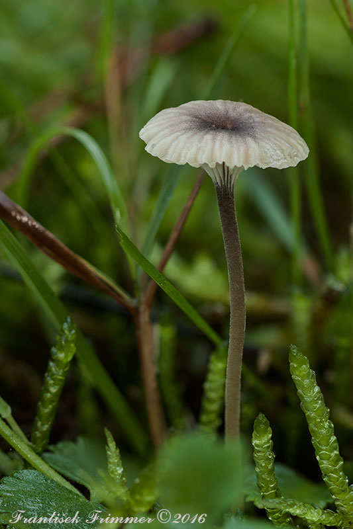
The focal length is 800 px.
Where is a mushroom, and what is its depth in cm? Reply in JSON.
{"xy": [224, 161], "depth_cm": 5.1}
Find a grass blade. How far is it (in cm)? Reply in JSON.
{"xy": [177, 169], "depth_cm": 6.5}
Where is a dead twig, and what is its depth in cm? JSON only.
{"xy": [173, 238], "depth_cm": 6.4}
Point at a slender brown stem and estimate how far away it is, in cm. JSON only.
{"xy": [147, 329], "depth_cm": 6.6}
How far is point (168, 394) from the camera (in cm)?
7.5
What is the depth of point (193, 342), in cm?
8.6
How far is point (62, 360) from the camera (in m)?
0.059
